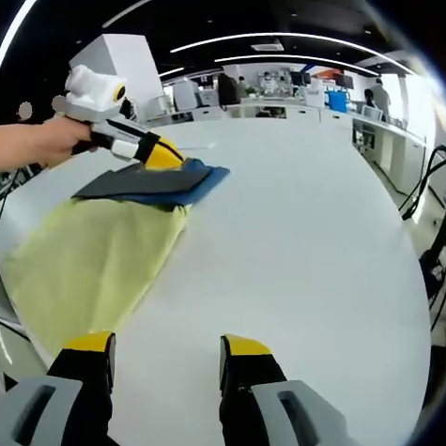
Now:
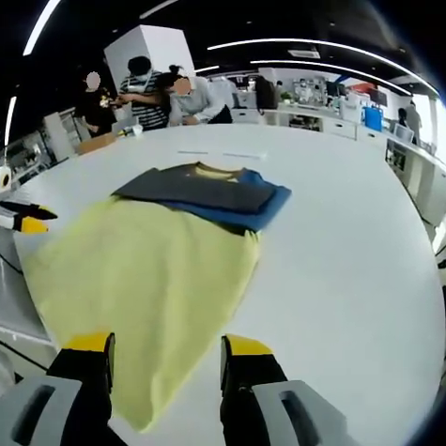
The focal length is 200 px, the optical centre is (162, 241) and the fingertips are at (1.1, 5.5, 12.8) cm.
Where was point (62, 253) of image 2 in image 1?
[30, 250]
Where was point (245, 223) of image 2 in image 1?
[177, 201]
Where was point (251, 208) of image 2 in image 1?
[184, 188]
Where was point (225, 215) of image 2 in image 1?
[161, 198]
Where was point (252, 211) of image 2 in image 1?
[184, 190]
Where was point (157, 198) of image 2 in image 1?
[107, 194]
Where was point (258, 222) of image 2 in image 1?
[189, 198]
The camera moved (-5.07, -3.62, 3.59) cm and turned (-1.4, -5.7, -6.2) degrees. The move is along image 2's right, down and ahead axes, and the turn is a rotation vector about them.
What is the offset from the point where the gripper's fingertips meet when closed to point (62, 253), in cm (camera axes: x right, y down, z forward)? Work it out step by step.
Same point in image 1: (30, 250)
Lens distortion: too large to triangulate
Depth ≈ 30.6 cm
Right of the camera ≈ -16.8 cm
Down from the camera ≈ 2.1 cm
Offset = (right, down, depth) − fingertips = (-16.8, 2.1, 30.6) − (1.1, 5.5, 12.8) = (-17.9, -3.4, 17.8) cm
Would the fingertips close on that exact spot? no
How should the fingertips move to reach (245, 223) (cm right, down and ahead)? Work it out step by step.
Same point in image 1: (177, 201)
Lens distortion: too large to triangulate
Depth ≈ 23.2 cm
Right of the camera ≈ 10.3 cm
Down from the camera ≈ -2.2 cm
Offset = (right, down, depth) − fingertips = (10.3, -2.2, 23.2) − (1.1, 5.5, 12.8) = (9.2, -7.7, 10.4) cm
Would the fingertips close on that exact spot? no
